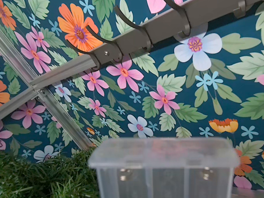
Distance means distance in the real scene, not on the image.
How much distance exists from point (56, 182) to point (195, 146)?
24.1 centimetres

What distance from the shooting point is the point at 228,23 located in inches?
11.10

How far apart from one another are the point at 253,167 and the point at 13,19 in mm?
702

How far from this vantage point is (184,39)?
0.338 metres

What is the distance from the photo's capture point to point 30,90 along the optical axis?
28.93 inches

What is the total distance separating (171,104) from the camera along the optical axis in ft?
1.444

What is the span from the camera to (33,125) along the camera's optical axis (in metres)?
0.751

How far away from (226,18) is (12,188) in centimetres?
34.1

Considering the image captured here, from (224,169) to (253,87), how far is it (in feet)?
0.985

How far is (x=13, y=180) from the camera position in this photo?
24.4cm

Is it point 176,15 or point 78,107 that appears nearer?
point 176,15

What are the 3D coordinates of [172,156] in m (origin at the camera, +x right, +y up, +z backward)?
(0.015, -0.019, -0.068)

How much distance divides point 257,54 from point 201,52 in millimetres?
89

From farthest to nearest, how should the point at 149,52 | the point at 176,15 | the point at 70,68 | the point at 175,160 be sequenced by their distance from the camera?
1. the point at 70,68
2. the point at 149,52
3. the point at 176,15
4. the point at 175,160

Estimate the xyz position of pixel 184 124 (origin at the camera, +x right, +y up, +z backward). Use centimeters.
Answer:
(12.8, -5.6, -44.6)

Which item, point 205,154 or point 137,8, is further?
point 137,8

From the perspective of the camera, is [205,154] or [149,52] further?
[149,52]

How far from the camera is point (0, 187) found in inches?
9.51

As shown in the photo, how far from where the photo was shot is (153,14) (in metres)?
0.340

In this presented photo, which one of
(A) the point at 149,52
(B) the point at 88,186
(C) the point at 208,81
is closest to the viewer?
(B) the point at 88,186

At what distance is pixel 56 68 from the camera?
0.631 m

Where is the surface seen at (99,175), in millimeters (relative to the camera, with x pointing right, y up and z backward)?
(-11, -26, -71)

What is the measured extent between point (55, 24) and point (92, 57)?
139 millimetres
